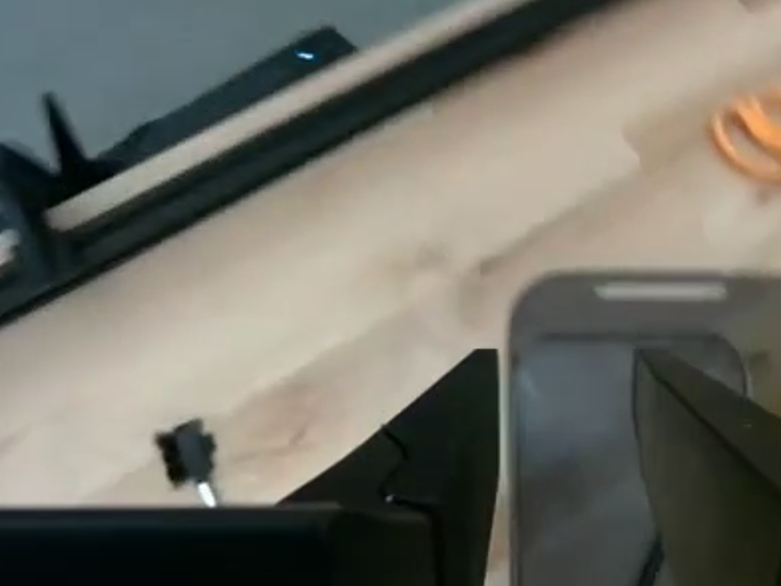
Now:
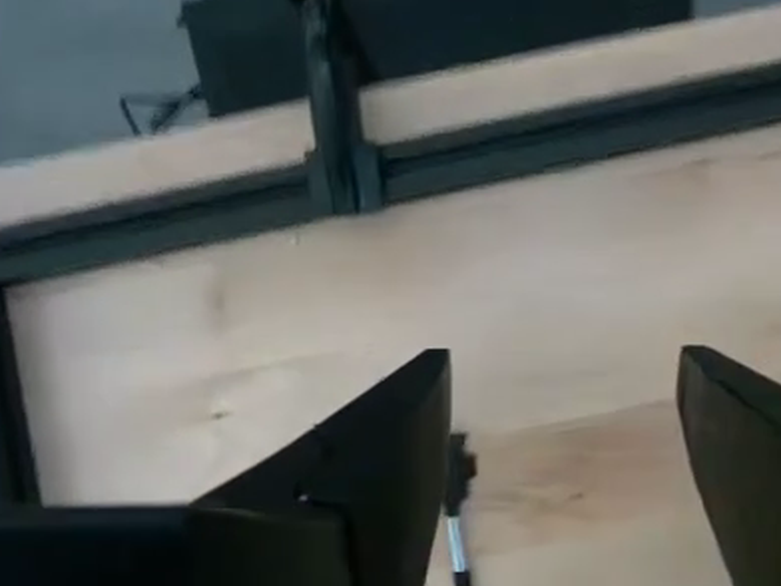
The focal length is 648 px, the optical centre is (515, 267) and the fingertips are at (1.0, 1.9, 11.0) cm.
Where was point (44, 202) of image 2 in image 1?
out of view
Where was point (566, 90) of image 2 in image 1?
[199, 156]
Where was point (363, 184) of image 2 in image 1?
[62, 260]
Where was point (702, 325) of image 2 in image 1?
[354, 282]
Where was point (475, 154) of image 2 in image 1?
[140, 216]
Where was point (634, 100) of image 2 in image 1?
[252, 145]
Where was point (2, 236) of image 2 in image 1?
out of view
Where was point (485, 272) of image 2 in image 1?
[183, 300]
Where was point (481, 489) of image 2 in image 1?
[224, 457]
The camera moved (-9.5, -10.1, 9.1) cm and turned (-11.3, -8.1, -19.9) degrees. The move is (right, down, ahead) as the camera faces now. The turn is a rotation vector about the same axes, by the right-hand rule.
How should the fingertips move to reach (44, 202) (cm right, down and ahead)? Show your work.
In image 1: out of view, so can't triangulate
Depth by eye ≈ 23.9 cm
Right of the camera ≈ -17.6 cm
Down from the camera ≈ -2.4 cm
From the fingertips = (right, down, depth) − fingertips = (-17.6, -2.4, 23.9) − (1.0, 1.9, 11.0) = (-18.6, -4.3, 12.9) cm
Is that point where the fingertips would close? no
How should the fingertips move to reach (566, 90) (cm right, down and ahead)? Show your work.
In image 1: (199, 156)
Lens distortion: small
Corrected for the turn = (199, 156) rotated by (11.3, 8.1, 19.9) degrees = (365, -60)
Parallax in x = 365 − 566 = -201 px
Pixels from centre = 365 − 515 = -150 px
Depth = (focal length × move right − pixels from centre × move ahead) / parallax = (648 × (-9.5) − (-150) × 9.1) / (-201) = (-6156 − (-1365)) / (-201) = -4791 / (-201) = 23.8 cm
Right of the camera = (x − centre x) × depth / focal length = (566 − 515) × 23.8 / 648 = 1.9 cm
Down from the camera = (y − centre y) × depth / focal length = (90 − 267) × 23.8 / 648 = -6.5 cm
From the fingertips = (right, down, depth) − fingertips = (1.9, -6.5, 23.8) − (1.0, 1.9, 11.0) = (0.9, -8.4, 12.8) cm
Is that point where the fingertips would close? no
